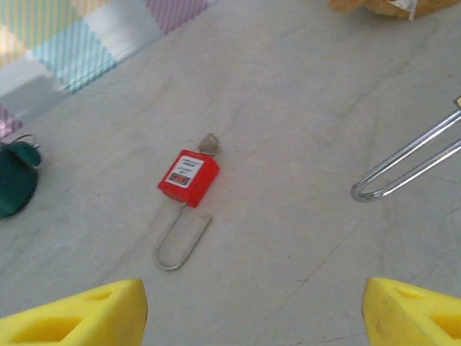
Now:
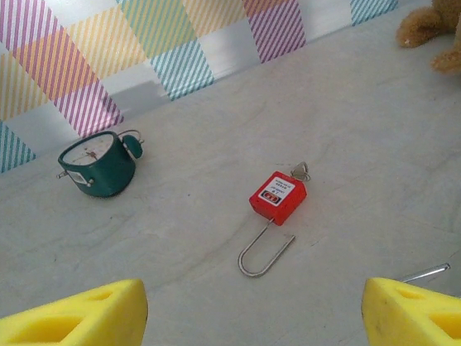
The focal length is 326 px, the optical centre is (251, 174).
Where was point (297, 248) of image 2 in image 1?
[215, 228]
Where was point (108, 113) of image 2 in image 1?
[0, 121]
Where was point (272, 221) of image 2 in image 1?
[186, 204]
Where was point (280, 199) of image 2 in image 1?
[189, 178]
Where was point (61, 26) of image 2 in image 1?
out of view
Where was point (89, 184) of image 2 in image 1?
out of view
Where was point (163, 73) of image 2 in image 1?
[53, 64]
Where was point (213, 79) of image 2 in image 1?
[114, 61]
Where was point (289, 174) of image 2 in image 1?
[196, 150]
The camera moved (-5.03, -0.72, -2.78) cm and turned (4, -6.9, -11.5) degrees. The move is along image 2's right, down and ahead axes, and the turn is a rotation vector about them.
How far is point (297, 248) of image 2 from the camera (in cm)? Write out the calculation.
In image 1: (215, 228)
Lens distortion: small
Corrected for the turn = (215, 228) rotated by (-4, 6.9, 11.5) degrees = (242, 247)
Disparity in x = 242 − 297 = -55 px
Pixels from centre = 242 − 251 = -9 px
Depth = (focal length × move right − pixels from centre × move ahead) ÷ disparity = (326 × (-5.03) − (-9) × (-2.78)) ÷ (-55) = (-1639.78 − 25.02) ÷ (-55) = -1664.8 ÷ (-55) = 30.3 cm
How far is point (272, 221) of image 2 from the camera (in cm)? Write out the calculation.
In image 1: (186, 204)
Lens distortion: small
Corrected for the turn = (186, 204) rotated by (-4, 6.9, 11.5) degrees = (219, 217)
Disparity in x = 219 − 272 = -53 px
Pixels from centre = 219 − 251 = -32 px
Depth = (focal length × move right − pixels from centre × move ahead) ÷ disparity = (326 × (-5.03) − (-32) × (-2.78)) ÷ (-53) = (-1639.78 − 88.96) ÷ (-53) = -1728.74 ÷ (-53) = 32.6 cm
